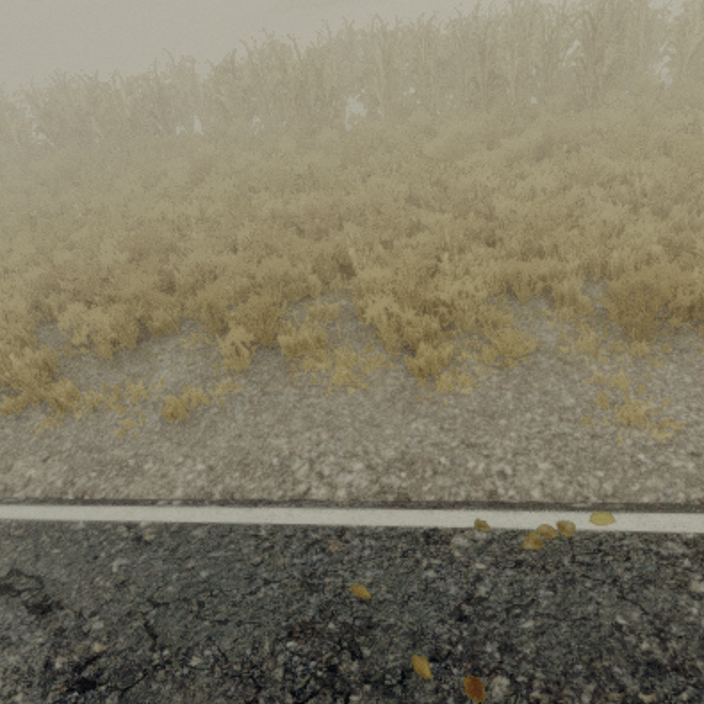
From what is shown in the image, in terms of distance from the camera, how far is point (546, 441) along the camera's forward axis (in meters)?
4.79

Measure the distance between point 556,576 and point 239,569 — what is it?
2167 mm

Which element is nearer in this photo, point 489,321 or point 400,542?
point 400,542

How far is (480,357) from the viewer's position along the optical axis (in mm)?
5727

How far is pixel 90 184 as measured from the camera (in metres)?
13.6

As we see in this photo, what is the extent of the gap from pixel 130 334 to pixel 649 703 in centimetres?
631

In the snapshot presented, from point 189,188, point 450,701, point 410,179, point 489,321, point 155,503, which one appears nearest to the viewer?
point 450,701

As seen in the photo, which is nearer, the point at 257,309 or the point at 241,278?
the point at 257,309

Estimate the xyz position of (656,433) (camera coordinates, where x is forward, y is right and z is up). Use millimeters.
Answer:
(4595, 2390, -668)

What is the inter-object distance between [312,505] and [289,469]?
1.97 feet

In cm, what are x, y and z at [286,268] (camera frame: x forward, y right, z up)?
(753, -88, 106)

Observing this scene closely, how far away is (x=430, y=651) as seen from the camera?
3.27 metres

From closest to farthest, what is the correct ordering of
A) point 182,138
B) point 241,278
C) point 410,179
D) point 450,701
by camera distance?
point 450,701 → point 241,278 → point 410,179 → point 182,138

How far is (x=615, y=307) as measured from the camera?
5560mm

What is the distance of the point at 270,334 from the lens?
6.66 meters

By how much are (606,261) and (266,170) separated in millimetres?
6876

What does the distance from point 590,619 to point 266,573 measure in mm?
2114

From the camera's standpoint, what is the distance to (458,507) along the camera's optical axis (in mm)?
4216

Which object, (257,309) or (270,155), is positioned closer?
(257,309)

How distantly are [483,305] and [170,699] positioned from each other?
462cm

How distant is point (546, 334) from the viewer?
598 cm

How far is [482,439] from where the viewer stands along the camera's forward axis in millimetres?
4920
